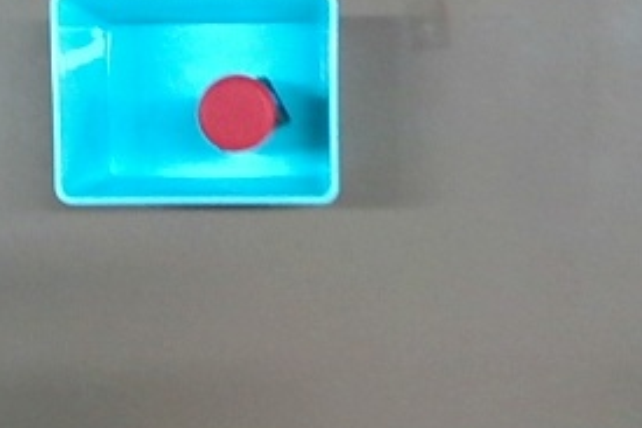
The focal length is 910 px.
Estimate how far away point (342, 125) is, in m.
0.530
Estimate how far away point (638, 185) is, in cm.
53.3
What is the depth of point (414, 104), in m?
0.529
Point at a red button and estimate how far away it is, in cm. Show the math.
Location: (239, 108)
Edge pixels: (210, 140), (266, 84)
Size in the image = √((266 − 210)² + (140 − 84)²) = 79 px
Actual size ≈ 4.0 cm
Distance from the camera = focal length × actual size / size in the image = 910 × 4.0 / 79 = 46.1 cm
